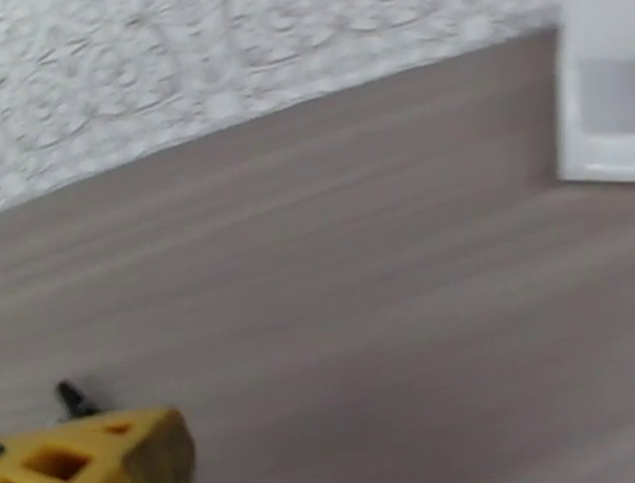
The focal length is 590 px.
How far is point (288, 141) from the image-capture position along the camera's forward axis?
463 mm

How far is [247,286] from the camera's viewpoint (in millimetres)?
374

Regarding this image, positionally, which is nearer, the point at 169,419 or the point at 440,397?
the point at 169,419

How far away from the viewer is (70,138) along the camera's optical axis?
0.516 m

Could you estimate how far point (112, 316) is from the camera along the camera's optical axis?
1.274ft

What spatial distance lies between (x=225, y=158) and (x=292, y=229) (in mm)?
113

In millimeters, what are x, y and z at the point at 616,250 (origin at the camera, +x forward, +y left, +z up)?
(312, -174, -8)

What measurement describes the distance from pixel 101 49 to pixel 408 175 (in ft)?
0.942

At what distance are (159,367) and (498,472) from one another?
0.208m

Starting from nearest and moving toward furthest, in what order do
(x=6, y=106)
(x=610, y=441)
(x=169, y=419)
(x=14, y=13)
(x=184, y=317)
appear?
(x=169, y=419)
(x=610, y=441)
(x=184, y=317)
(x=14, y=13)
(x=6, y=106)

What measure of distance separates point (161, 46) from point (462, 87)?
261mm

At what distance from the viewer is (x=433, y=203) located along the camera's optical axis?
1.240 ft

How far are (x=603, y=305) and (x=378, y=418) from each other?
137 millimetres

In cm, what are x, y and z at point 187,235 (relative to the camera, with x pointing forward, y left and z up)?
(42.3, 9.6, 0.3)

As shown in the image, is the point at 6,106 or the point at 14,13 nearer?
the point at 14,13

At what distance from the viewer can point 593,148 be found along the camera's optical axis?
0.319m

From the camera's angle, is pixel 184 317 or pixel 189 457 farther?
pixel 184 317

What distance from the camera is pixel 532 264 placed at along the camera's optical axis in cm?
32.4

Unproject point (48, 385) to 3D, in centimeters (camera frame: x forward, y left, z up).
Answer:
(36.0, 19.2, -10.4)

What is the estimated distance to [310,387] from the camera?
314 millimetres

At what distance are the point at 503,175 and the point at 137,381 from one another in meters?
0.277

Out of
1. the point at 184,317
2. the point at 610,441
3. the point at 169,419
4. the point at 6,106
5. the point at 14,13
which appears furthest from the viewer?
the point at 6,106

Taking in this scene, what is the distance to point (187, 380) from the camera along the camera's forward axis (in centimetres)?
33.8
